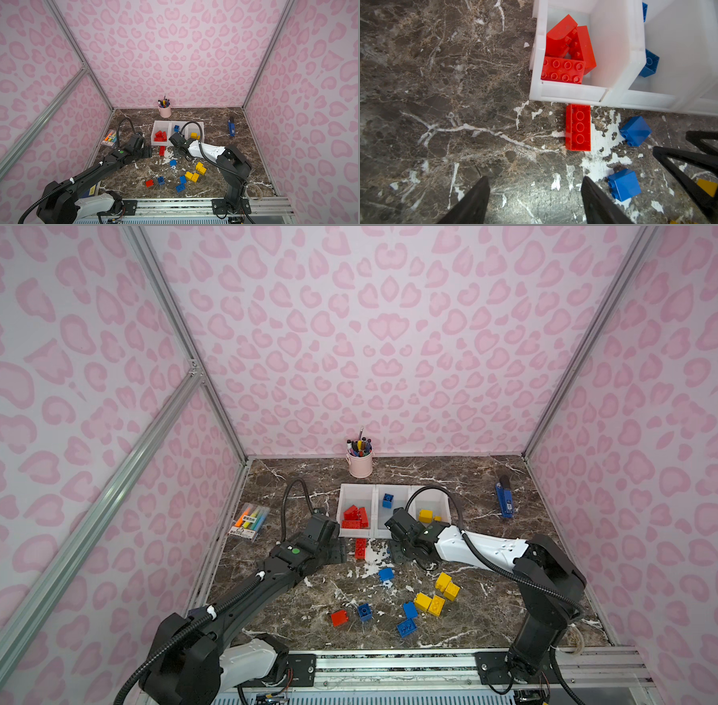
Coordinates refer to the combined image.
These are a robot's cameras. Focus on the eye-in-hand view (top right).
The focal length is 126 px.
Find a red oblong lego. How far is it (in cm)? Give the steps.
Position in the image: (578, 127)
Edges: (565, 127), (590, 127)
Apparent size = 590 − 565 = 25 px
Real size ≈ 3.7 cm
Depth = focal length × real size / apparent size = 126 × 3.7 / 25 = 18.6 cm
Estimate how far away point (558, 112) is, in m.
0.209
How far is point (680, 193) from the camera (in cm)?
22.4
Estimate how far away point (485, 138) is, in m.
0.186
